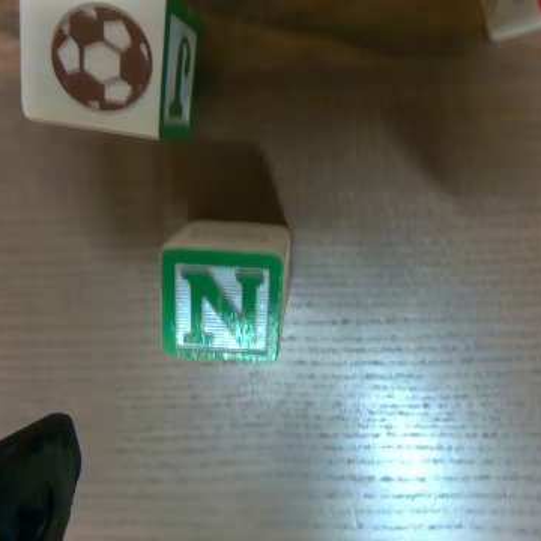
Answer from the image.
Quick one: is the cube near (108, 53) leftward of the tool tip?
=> yes
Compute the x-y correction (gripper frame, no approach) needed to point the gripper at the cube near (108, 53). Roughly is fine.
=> left by 0.04m, then up by 0.07m
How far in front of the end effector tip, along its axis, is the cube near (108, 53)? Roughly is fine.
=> 0.04m
